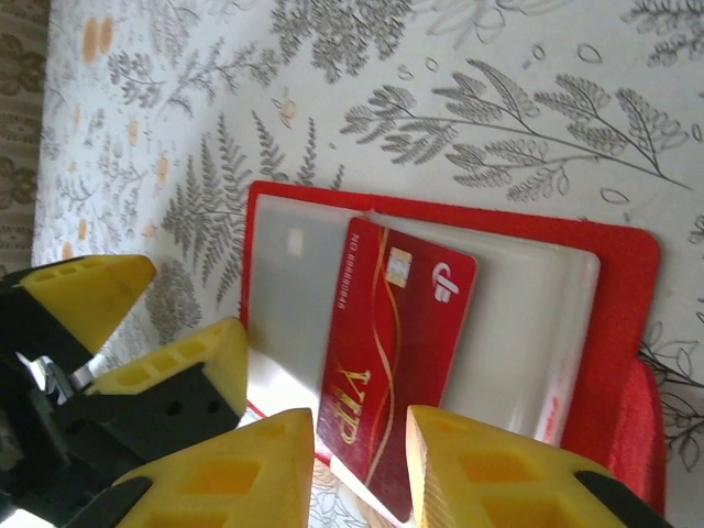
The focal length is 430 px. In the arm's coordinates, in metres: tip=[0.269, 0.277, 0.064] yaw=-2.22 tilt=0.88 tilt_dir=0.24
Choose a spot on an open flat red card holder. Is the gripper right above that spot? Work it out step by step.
Open flat red card holder: pixel (629, 319)
Where the gripper would land: (452, 394)
Error right in the picture ≈ 0.042 m
Error up in the picture ≈ 0.022 m
Picture right, in the arm's axes = (cos(yaw), sin(yaw)) = (cos(-2.22), sin(-2.22)) = (-0.605, -0.797)
Picture up, in the arm's axes = (-sin(yaw), cos(yaw)) = (0.797, -0.605)
Move = error right × picture right + error up × picture up = 0.042 × (-0.605, -0.797) + 0.022 × (0.797, -0.605) = (-0.008, -0.047) m
Target = tip + move = (0.269, 0.277) + (-0.008, -0.047) = (0.261, 0.230) m
Distance to move = √((-0.008)² + (-0.047)²) = 0.048 m
Lined up (within 0.02 m)? 0.048 ≥ 0.02, so no
